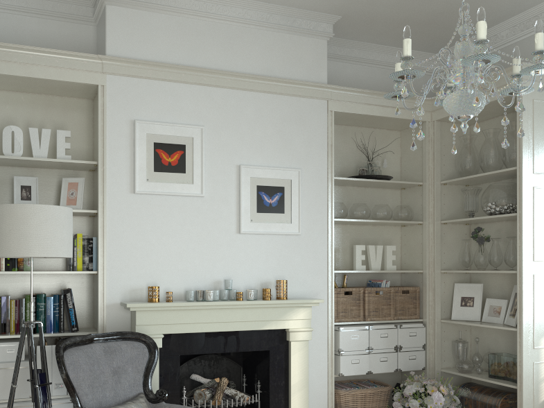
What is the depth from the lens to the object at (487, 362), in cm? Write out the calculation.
Opposite edges: (494, 354), (489, 374)
True size parallel to the image plane ~ 17.2 cm
Apparent size = sqrt((494 - 489)**2 + (374 - 354)**2) = 21 px
Focal length ~ 610 px
Distance = focal length * true size / apparent size = 610 * 17.2 / 21 = 499.6 cm
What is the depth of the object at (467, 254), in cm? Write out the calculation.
Opposite edges: (467, 238), (465, 269)
True size parallel to the image plane ~ 25.6 cm
Apparent size = sqrt((467 - 465)**2 + (269 - 238)**2) = 31 px
Distance = focal length * true size / apparent size = 610 * 25.6 / 31 = 503.7 cm
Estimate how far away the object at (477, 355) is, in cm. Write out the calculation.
Opposite edges: (479, 338), (475, 370)
True size parallel to the image plane ~ 26.3 cm
Apparent size = sqrt((479 - 475)**2 + (370 - 338)**2) = 32 px
Distance = focal length * true size / apparent size = 610 * 26.3 / 32 = 501.3 cm
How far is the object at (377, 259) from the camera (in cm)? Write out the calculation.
Opposite edges: (353, 257), (396, 257)
True size parallel to the image plane ~ 35.8 cm
Apparent size = 396 - 353 = 43 px
Distance = focal length * true size / apparent size = 610 * 35.8 / 43 = 507.9 cm
